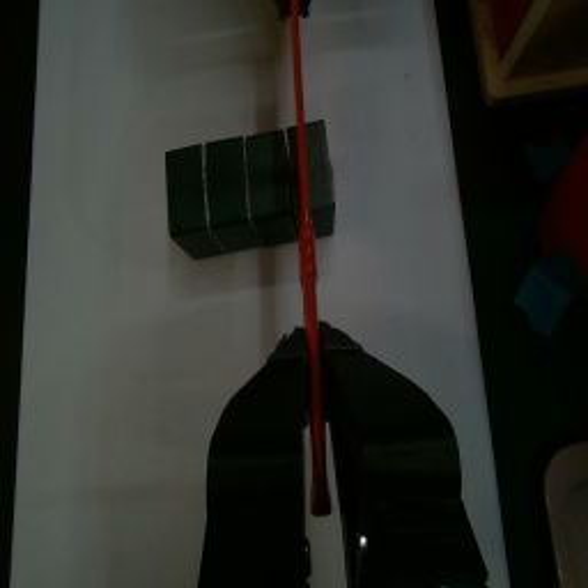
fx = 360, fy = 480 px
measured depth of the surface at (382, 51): 9.3in
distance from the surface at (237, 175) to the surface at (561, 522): 8.5in
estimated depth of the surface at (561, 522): 7.3in
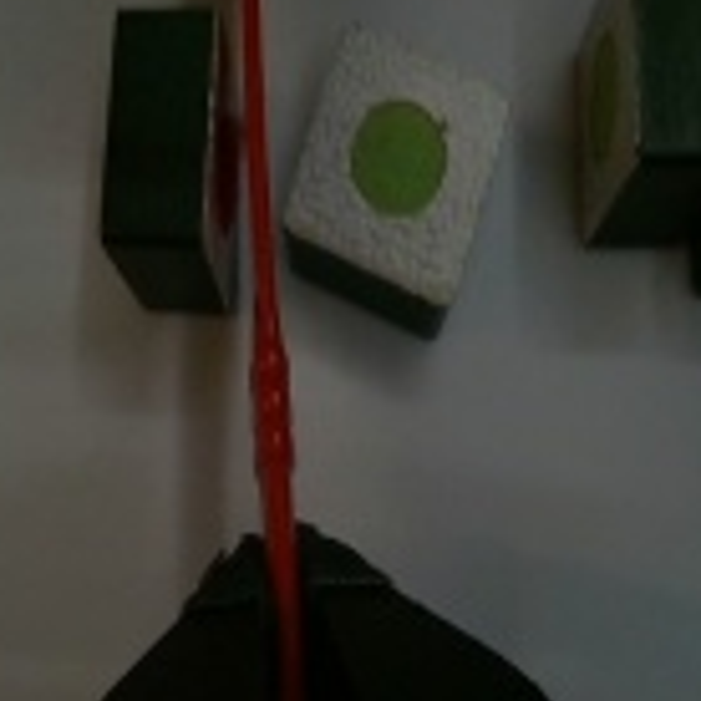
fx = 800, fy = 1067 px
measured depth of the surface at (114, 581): 6.5in
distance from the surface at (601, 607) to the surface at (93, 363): 4.5in
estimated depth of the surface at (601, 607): 6.6in
